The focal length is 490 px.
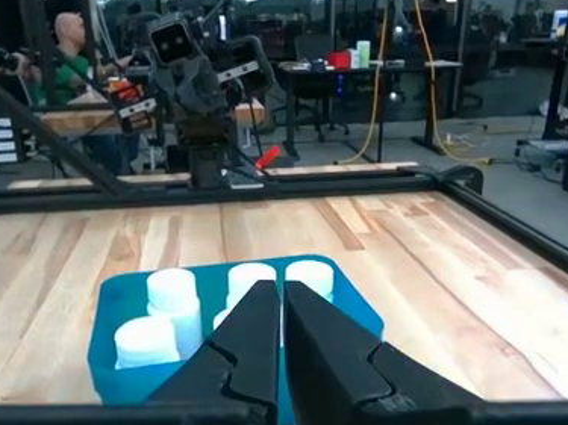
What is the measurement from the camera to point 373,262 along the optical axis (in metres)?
0.565

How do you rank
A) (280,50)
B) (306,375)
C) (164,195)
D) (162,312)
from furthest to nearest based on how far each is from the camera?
(280,50)
(164,195)
(162,312)
(306,375)

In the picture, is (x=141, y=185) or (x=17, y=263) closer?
(x=17, y=263)

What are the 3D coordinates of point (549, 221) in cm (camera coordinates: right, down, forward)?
(154.1, 5.5, 300.6)

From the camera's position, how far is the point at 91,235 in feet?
2.085

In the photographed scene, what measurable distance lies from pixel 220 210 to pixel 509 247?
0.384 m

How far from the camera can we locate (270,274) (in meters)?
0.373

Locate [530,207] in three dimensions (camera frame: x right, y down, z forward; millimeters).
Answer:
(1549, -27, 3238)

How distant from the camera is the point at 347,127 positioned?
14.819 feet

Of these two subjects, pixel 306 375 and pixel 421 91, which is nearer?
pixel 306 375

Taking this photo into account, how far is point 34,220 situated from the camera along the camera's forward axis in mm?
682

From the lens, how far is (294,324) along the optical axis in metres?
0.090

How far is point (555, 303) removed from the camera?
0.481 m

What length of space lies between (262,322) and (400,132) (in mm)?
4861

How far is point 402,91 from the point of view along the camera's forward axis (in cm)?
470.2

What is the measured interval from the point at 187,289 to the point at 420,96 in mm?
4713

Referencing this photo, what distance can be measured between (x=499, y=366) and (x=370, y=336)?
362 millimetres

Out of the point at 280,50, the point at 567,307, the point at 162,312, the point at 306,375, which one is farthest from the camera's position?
the point at 280,50

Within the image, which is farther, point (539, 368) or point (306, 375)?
point (539, 368)

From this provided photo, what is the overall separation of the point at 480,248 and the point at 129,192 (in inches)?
19.39

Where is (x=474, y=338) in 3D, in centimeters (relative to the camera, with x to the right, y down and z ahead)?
(16.1, 10.7, 42.9)

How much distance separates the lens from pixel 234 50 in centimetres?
61.4

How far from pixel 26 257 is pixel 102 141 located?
124.7 cm
